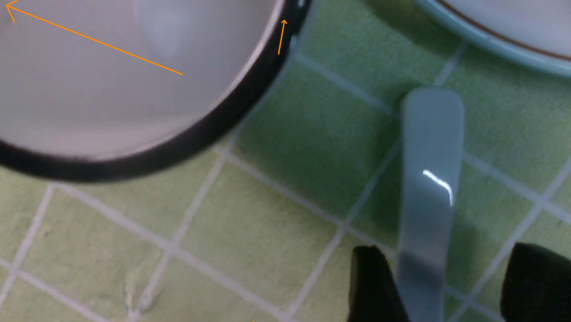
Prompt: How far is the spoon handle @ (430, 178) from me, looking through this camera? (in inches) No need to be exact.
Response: 5 inches.

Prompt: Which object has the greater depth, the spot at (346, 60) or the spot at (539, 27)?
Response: The spot at (346, 60).

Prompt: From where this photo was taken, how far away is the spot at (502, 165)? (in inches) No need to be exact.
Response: 5 inches.

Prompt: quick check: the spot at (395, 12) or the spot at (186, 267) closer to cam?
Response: The spot at (395, 12).

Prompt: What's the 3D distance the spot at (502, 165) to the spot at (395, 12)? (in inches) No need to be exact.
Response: 2 inches.

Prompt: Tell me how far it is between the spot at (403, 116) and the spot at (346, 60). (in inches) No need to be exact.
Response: 1 inch.

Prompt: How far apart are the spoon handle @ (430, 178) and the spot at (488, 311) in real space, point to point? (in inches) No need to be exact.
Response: 2 inches.

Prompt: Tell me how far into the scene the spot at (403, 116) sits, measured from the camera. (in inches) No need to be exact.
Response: 5 inches.

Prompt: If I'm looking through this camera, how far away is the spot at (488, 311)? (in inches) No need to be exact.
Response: 6 inches.

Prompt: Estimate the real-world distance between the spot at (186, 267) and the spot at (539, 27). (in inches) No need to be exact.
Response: 5 inches.

